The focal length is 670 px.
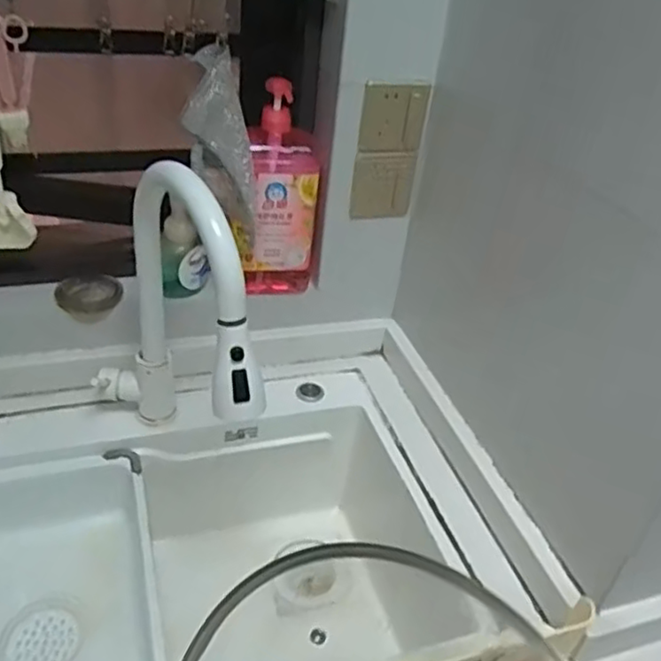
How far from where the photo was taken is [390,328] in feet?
3.374

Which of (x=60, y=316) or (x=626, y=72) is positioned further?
(x=60, y=316)

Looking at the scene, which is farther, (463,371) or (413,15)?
(463,371)

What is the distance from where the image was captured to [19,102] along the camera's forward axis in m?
0.746

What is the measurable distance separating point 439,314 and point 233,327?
451 millimetres

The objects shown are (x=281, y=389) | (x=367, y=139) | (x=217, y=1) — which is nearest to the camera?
(x=217, y=1)

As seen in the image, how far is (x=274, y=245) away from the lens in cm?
89.7

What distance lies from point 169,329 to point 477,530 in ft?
1.548

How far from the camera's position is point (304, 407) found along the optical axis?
951 millimetres

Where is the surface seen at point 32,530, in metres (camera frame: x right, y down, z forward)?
(-0.374, 0.251, 0.847)

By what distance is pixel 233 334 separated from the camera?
62.7 centimetres

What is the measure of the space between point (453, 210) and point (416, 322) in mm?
178

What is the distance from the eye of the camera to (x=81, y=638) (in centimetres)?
77.6

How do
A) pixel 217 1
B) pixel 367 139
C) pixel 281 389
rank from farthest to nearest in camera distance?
pixel 281 389 > pixel 367 139 > pixel 217 1

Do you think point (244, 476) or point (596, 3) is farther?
point (244, 476)

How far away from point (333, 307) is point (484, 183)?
276 mm

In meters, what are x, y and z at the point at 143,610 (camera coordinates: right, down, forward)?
(-0.213, 0.319, 0.767)

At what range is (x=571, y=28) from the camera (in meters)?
0.797

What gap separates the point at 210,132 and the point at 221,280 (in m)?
0.266

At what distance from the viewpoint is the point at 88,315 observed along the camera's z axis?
2.908 ft

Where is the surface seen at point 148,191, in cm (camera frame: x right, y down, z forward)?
(-18.5, -14.1, 68.5)

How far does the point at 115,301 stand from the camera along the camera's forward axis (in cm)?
90.5

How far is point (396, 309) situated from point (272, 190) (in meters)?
0.288
